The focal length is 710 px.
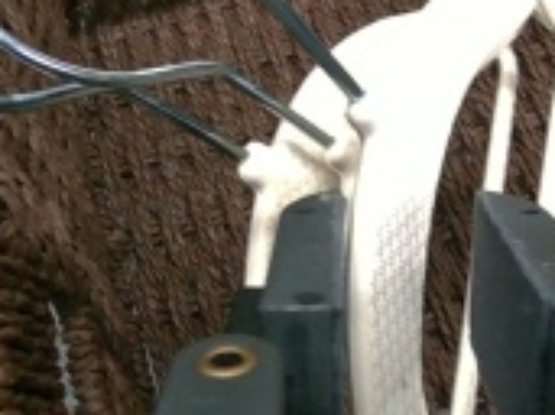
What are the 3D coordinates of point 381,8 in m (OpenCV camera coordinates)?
(0.041, -0.077, 0.270)

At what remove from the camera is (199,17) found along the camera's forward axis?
10.98 inches

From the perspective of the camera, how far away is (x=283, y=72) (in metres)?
0.27

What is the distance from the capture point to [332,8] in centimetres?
27.1

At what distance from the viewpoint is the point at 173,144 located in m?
0.26

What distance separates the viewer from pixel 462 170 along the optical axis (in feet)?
0.80

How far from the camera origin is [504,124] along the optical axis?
0.808 feet

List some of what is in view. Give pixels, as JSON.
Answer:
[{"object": "cream hanger", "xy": [397, 215]}]

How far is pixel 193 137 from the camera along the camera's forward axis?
10.08 inches

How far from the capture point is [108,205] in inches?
9.73
